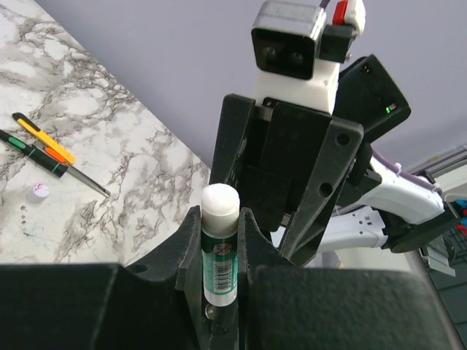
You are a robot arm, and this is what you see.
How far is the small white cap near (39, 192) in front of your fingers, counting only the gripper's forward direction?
It's 14.1cm.

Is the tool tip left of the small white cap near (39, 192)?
no

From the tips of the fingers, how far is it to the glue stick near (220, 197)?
Looks like 2.8cm.

